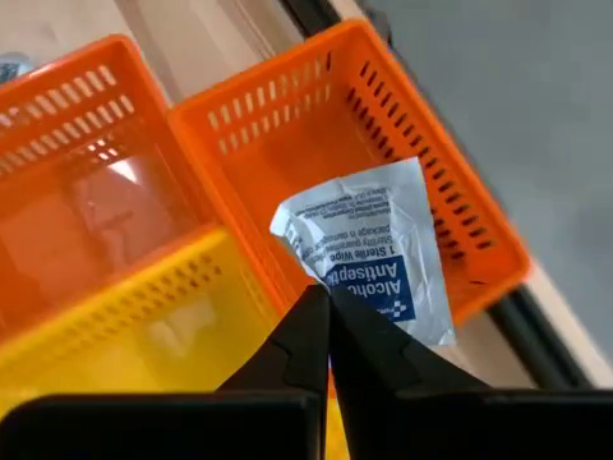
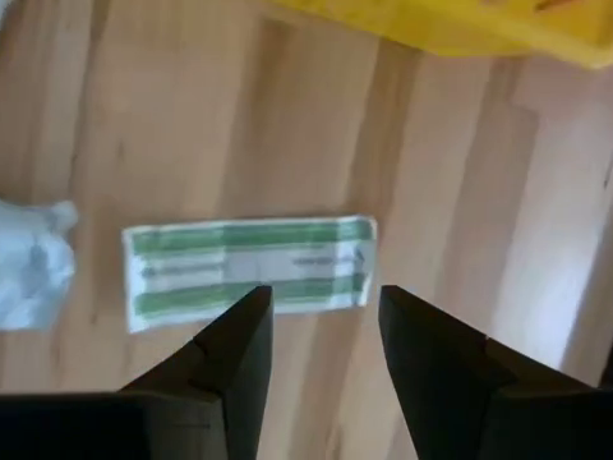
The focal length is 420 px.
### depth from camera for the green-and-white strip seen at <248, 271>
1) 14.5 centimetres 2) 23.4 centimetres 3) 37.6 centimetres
1

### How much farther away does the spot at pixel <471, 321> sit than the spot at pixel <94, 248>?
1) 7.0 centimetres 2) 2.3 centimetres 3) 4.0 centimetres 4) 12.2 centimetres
3

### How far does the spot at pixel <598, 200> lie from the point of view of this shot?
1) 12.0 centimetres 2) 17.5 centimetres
2

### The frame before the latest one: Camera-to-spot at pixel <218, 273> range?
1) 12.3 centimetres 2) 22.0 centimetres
2

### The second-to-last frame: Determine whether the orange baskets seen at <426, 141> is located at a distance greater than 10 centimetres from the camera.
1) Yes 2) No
1

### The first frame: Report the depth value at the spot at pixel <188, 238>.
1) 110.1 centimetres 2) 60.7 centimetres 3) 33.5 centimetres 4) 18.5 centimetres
4

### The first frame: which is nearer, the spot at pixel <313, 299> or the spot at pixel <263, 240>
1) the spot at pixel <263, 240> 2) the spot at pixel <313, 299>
2

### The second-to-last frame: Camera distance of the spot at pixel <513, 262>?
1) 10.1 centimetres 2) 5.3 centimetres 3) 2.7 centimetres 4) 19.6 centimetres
4

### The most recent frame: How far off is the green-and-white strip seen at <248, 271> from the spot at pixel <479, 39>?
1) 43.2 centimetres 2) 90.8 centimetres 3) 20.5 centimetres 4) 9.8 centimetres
4

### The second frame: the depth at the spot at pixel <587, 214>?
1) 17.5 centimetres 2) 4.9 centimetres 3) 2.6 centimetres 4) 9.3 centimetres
1

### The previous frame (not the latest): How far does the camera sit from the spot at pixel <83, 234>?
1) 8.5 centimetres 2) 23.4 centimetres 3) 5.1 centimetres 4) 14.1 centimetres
2

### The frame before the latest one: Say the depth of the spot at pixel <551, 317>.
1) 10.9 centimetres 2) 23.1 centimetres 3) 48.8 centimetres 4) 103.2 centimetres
2

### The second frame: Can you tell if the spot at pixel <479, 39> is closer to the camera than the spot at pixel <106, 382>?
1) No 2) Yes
2

